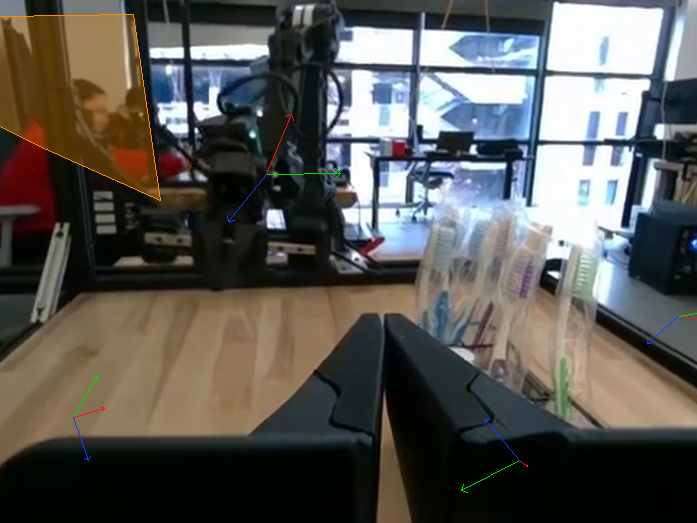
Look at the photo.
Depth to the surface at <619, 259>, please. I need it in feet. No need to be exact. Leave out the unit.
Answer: 12
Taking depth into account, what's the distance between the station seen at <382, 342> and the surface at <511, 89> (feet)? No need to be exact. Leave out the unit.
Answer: 16
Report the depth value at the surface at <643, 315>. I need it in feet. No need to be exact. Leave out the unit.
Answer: 9
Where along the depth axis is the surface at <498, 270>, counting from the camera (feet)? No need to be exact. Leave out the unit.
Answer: 1
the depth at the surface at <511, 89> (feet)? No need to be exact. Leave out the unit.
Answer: 14
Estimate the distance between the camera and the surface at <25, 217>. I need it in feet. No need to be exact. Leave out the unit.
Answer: 6
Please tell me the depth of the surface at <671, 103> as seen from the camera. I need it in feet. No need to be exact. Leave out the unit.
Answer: 11
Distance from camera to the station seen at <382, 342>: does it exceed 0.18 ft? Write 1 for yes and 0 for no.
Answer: 1
